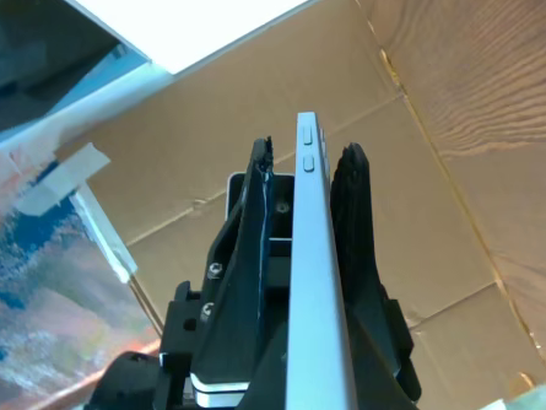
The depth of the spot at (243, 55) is 692 mm.
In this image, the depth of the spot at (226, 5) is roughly 598 mm.
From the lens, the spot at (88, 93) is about 714 mm away.
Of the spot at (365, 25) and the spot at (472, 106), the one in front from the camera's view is the spot at (472, 106).
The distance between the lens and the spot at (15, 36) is 630 mm.
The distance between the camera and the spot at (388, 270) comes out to 696 mm.
